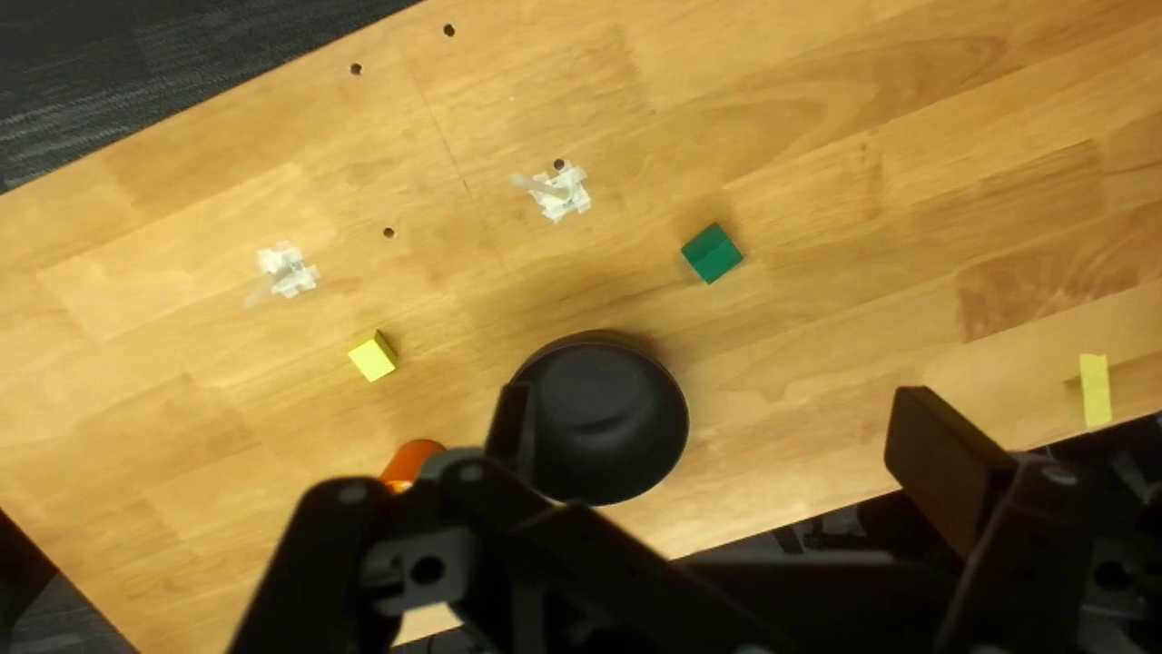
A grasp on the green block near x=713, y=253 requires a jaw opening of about 3.9 cm.
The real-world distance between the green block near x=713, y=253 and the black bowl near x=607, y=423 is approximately 20.3 cm.
